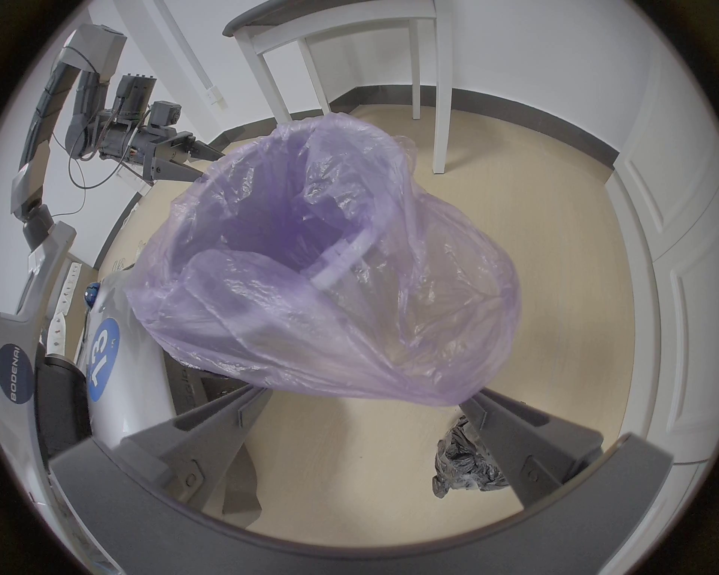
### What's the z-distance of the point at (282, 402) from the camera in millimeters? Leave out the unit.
291

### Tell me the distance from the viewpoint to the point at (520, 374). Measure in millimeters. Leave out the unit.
233

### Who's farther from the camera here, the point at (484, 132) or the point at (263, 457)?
point at (484, 132)

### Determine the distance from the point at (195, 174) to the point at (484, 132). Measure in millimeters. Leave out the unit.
802

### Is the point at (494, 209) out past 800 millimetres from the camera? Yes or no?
no

